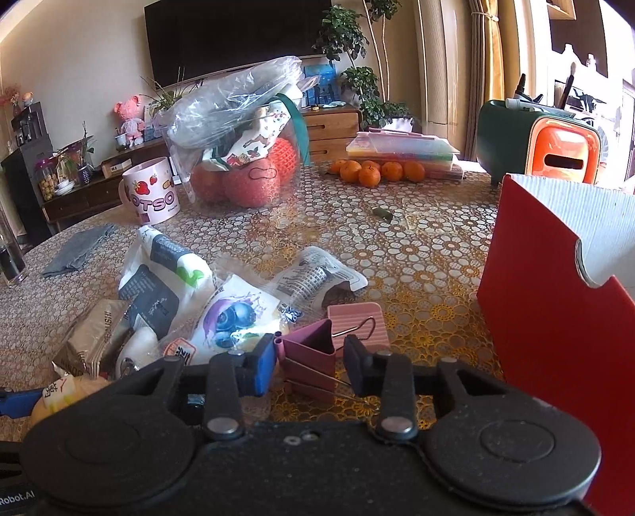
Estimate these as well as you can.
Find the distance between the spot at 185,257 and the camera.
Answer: About 208 mm
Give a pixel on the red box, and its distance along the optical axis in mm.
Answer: 556,318, 109 mm
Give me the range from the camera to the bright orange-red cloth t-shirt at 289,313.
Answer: This photo doesn't show any bright orange-red cloth t-shirt.
